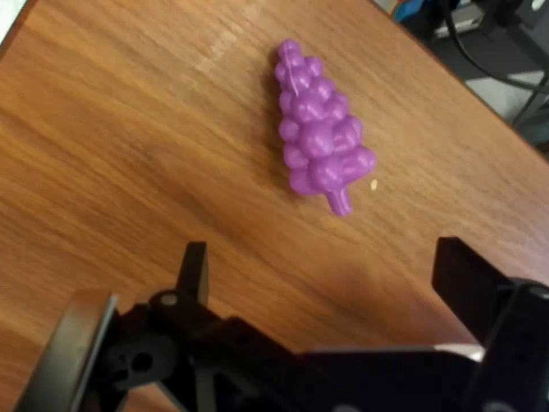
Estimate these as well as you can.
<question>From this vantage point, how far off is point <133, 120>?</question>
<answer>19.6 centimetres</answer>
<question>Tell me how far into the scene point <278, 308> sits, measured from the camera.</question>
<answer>23.4 centimetres</answer>
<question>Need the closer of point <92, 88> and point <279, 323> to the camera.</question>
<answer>Point <92, 88></answer>
